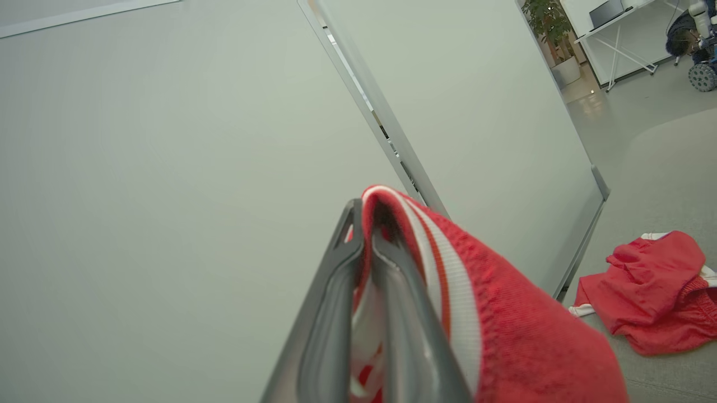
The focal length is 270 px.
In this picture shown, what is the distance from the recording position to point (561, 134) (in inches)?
41.77

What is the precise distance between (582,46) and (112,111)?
385.2 centimetres

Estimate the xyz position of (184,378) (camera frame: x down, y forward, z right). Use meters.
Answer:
(0.264, 0.418, -0.279)

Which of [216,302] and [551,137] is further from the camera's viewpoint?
[551,137]

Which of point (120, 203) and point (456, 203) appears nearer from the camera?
point (120, 203)

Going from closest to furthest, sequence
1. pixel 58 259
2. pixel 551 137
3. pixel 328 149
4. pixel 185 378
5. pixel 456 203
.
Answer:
pixel 58 259
pixel 185 378
pixel 328 149
pixel 456 203
pixel 551 137

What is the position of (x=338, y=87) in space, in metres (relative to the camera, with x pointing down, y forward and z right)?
(-0.284, 0.606, -0.046)

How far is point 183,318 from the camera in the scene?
425 millimetres

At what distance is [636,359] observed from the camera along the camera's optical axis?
38.2 cm

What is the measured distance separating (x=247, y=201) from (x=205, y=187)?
0.237 ft

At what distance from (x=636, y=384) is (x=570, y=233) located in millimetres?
775

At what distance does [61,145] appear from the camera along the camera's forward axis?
14.31 inches

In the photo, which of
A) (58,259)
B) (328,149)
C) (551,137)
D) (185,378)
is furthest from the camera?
(551,137)

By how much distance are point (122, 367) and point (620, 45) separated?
3.965 m

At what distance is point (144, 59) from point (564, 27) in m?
4.778

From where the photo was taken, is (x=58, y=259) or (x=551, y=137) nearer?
(x=58, y=259)

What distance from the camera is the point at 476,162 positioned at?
80.5 centimetres

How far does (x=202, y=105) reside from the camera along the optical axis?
46.3 centimetres

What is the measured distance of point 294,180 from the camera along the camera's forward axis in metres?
0.539

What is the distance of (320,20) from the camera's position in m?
0.601

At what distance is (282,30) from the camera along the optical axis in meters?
0.552

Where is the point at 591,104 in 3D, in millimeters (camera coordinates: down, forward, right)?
(-1097, 2605, 2327)

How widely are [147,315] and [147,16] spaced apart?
0.496 meters
